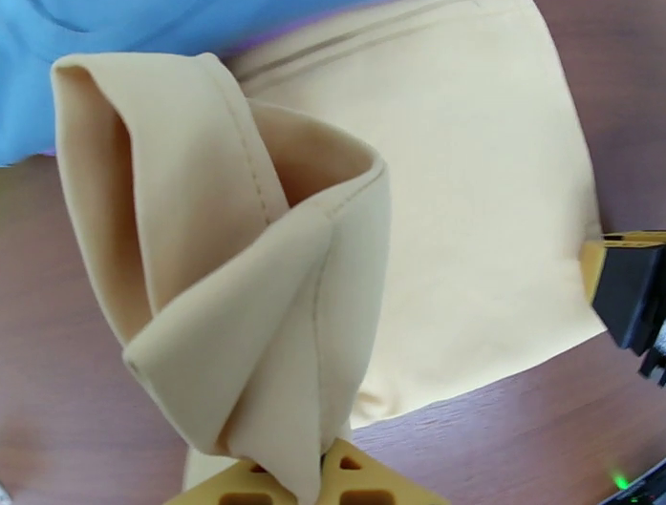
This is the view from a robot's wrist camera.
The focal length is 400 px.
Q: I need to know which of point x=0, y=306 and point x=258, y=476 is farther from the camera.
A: point x=0, y=306
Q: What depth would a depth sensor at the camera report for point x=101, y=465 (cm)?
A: around 25.4 centimeters
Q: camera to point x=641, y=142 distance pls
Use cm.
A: around 21.2 centimeters
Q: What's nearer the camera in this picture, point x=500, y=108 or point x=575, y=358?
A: point x=500, y=108
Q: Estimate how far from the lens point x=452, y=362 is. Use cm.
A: around 23.6 centimeters
